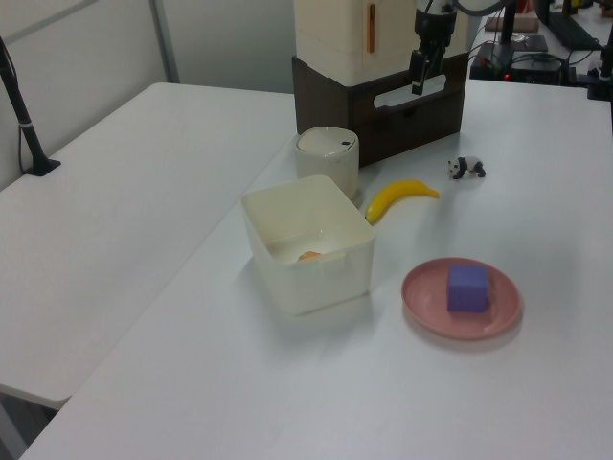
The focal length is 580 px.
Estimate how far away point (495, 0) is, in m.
0.893
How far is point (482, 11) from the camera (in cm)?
91.4
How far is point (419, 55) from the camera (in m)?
1.088
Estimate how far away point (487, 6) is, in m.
0.903
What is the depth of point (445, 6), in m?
1.029
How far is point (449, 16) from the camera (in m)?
1.059
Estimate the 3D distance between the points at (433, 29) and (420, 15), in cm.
3.3
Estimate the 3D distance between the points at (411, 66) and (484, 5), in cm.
22.4
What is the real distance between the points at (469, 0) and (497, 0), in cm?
4.1
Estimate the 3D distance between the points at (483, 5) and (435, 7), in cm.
14.5
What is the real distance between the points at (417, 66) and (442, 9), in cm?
11.3
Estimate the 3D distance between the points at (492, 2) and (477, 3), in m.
0.023
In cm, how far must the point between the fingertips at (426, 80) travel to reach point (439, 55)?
5.6
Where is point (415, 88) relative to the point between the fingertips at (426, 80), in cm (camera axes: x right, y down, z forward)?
-3.1, 2.7, -3.9
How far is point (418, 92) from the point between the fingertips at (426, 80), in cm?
5.7
